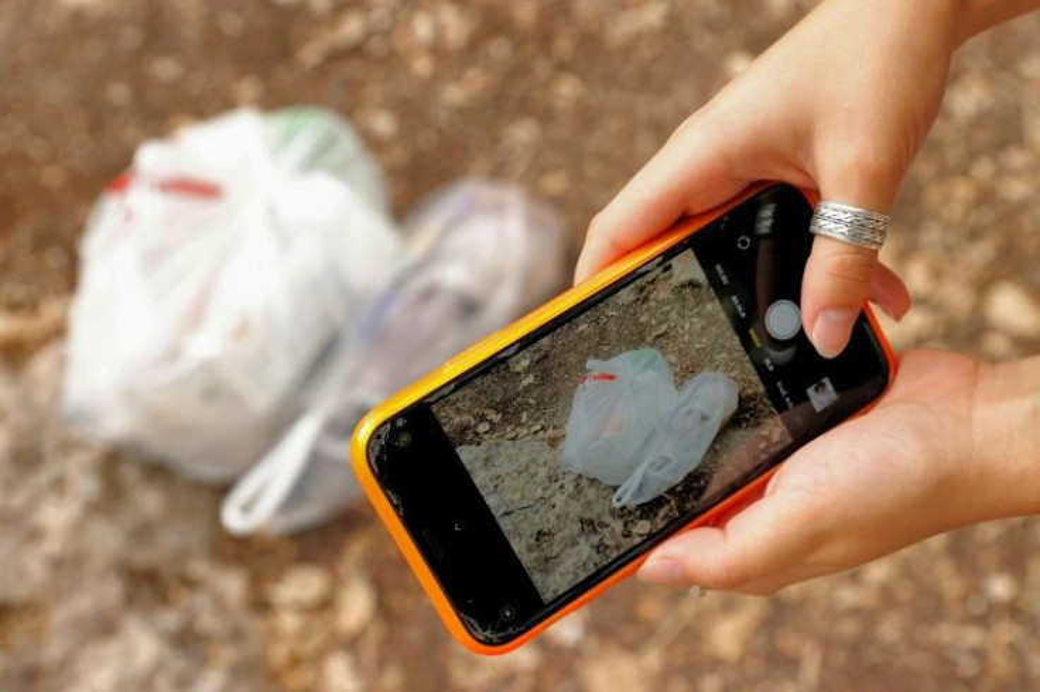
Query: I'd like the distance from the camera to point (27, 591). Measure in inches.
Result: 23.5 in
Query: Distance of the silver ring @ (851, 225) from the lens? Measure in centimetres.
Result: 40.8 cm
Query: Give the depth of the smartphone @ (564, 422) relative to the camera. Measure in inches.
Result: 17.1 in
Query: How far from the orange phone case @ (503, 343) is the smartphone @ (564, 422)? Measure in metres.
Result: 0.029 m
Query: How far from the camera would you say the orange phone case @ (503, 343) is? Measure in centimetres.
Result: 42.7 cm
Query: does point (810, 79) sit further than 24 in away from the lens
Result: no
